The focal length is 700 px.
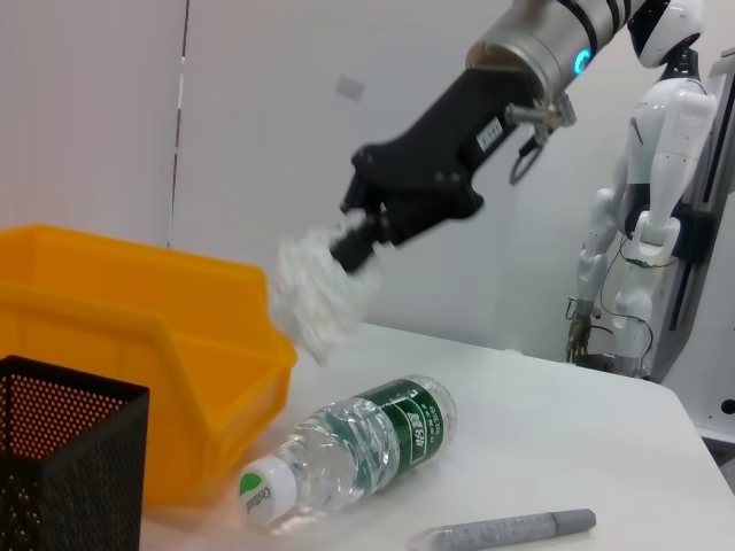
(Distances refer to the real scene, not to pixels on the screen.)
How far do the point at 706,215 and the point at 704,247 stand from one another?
8.2 cm

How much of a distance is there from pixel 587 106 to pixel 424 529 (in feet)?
6.849

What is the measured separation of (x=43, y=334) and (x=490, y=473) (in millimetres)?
309

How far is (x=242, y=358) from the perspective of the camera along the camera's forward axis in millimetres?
488

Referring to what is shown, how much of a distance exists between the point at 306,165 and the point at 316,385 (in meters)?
0.296

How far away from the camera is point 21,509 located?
0.791ft

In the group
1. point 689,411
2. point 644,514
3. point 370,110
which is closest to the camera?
point 644,514

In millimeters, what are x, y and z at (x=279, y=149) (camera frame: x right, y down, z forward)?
(-92, -148, 804)

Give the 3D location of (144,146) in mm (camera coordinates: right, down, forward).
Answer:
(-233, -143, 759)

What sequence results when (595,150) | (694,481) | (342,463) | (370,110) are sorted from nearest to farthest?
(342,463) < (694,481) < (370,110) < (595,150)

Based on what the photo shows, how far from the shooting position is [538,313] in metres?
2.407

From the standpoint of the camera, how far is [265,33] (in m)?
0.783

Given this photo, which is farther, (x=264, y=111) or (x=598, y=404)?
(x=264, y=111)

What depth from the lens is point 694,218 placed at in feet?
5.906

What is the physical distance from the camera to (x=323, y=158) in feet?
2.612

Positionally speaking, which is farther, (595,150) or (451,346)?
(595,150)

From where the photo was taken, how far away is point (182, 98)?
816 mm

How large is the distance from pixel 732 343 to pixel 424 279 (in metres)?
1.362

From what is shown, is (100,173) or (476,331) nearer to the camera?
(100,173)

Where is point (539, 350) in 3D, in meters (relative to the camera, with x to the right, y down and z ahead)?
(0.619, 0.249, 2.422)

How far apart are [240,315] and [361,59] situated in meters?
0.395

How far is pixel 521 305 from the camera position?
2.421m

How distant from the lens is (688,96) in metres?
1.699
